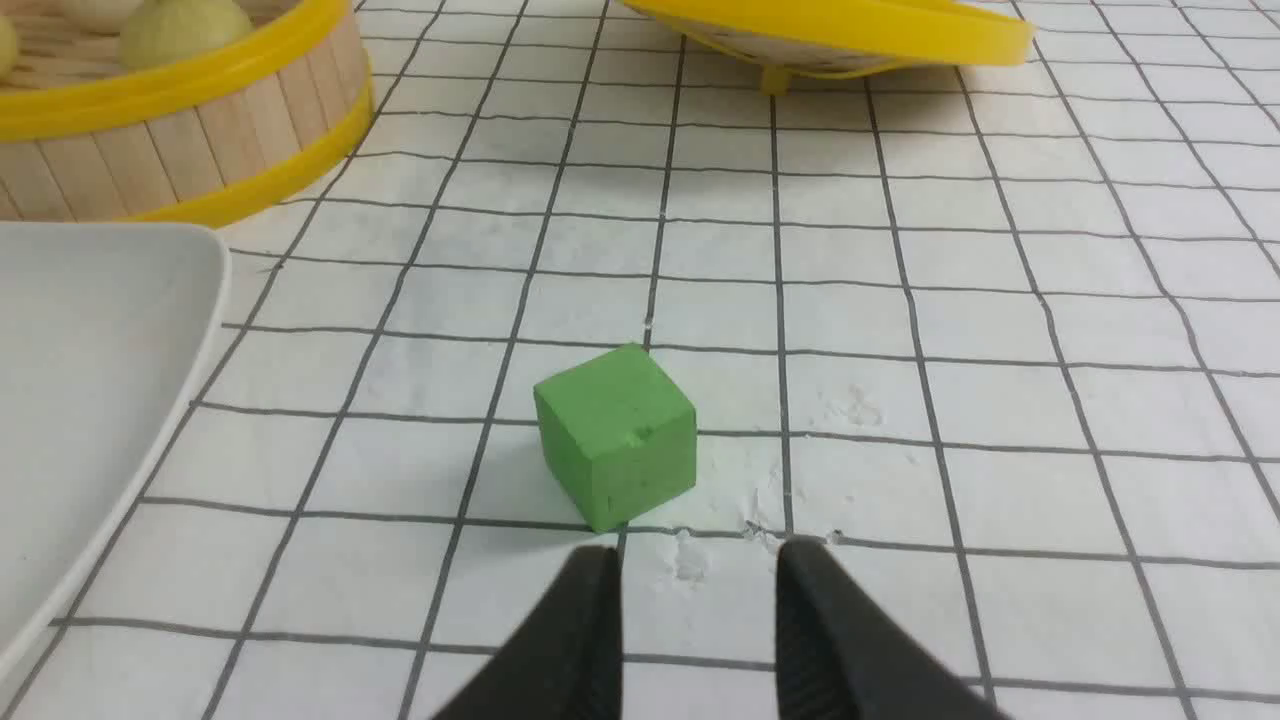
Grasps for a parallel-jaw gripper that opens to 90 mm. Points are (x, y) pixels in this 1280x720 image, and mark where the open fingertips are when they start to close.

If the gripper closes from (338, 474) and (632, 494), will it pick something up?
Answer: No

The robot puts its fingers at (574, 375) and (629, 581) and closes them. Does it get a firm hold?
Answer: Yes

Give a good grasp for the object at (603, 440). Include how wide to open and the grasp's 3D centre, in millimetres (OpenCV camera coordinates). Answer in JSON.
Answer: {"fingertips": [[485, 484], [744, 438]], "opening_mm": 79, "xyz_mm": [-12, 25, 270]}

